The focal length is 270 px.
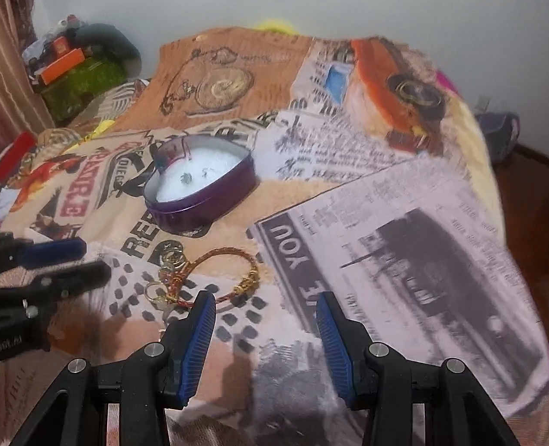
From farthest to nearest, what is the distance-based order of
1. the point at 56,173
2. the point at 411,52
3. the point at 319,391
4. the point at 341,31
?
the point at 341,31, the point at 411,52, the point at 56,173, the point at 319,391

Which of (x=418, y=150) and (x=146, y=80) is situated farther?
(x=146, y=80)

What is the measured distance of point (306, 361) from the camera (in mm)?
137

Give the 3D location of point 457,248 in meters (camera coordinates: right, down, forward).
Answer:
(0.144, 0.019, 0.174)

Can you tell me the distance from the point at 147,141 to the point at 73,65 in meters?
1.266

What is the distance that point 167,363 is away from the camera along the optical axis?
0.070 m

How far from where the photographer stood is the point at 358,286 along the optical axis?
168 mm

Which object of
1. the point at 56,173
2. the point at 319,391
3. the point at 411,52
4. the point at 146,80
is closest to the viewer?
the point at 319,391

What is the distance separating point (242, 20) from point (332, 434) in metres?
1.555

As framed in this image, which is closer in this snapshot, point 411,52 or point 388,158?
point 388,158

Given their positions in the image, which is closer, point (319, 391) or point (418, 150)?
point (319, 391)

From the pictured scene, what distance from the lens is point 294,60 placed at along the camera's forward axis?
1.711 ft

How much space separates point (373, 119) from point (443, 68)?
1107 millimetres

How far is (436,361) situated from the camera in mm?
121

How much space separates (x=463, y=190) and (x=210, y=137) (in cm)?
26.2

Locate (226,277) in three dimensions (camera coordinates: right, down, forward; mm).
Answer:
(-33, 38, 182)

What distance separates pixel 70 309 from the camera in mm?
155

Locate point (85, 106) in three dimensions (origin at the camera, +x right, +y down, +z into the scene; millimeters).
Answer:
(-926, -591, 986)

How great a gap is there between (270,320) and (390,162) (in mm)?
196

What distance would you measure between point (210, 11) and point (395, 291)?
155.4cm

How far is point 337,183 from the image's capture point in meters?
0.236

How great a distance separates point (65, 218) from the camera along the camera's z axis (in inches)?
9.69

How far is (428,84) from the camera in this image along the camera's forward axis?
0.480 m
